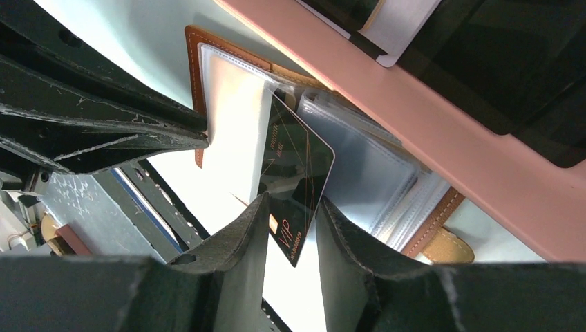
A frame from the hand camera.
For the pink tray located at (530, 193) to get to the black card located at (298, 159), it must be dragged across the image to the left.
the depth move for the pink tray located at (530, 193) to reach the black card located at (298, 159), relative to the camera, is farther
